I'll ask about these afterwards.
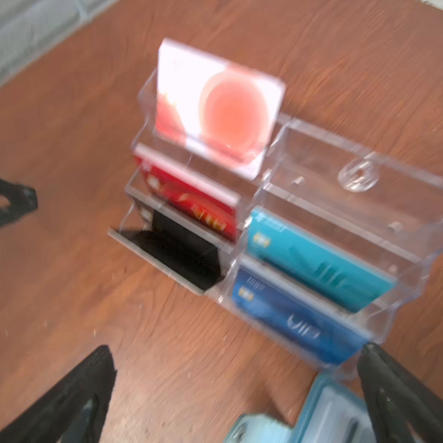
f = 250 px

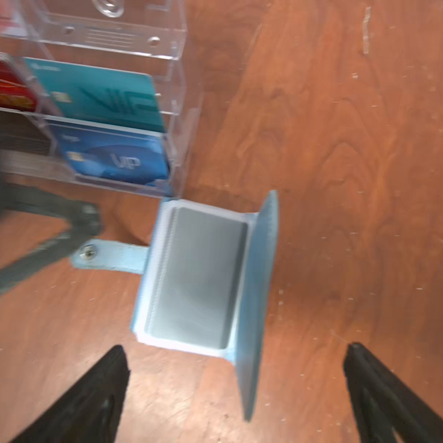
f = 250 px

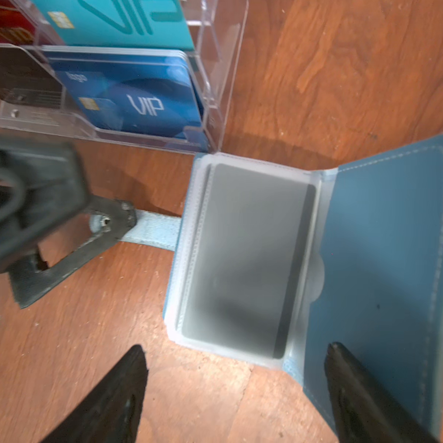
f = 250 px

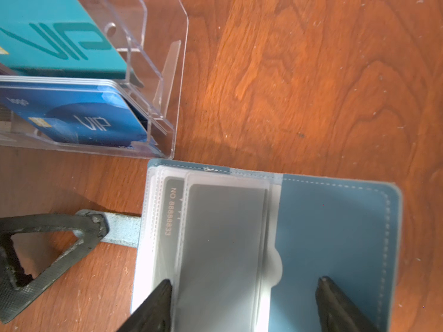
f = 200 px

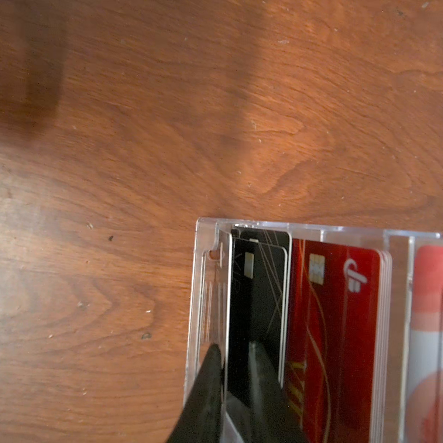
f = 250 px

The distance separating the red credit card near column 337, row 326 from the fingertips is 4.1 cm.
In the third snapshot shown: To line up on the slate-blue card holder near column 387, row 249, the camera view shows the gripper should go up.
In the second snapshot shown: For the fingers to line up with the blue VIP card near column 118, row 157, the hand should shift 8.8 cm to the left.
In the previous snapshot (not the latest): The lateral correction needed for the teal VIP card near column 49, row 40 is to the left.
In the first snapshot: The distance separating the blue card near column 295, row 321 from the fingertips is 8.5 cm.
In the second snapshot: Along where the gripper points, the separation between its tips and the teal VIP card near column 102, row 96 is 13.1 cm.
